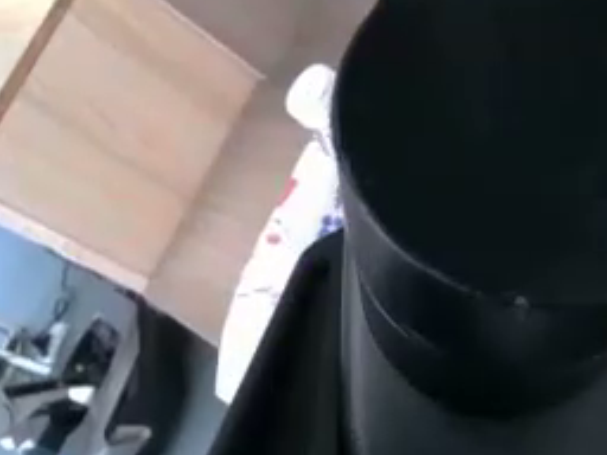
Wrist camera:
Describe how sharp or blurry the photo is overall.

The photo is soft and blurry, especially in the background.

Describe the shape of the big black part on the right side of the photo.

It looks rounded, with a curved rim along its left and lower edge.

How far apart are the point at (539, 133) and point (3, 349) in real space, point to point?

3130 millimeters.

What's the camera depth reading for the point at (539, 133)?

59 millimeters.

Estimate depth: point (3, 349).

2954 millimeters.

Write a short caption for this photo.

Wrist view past a black gripper part

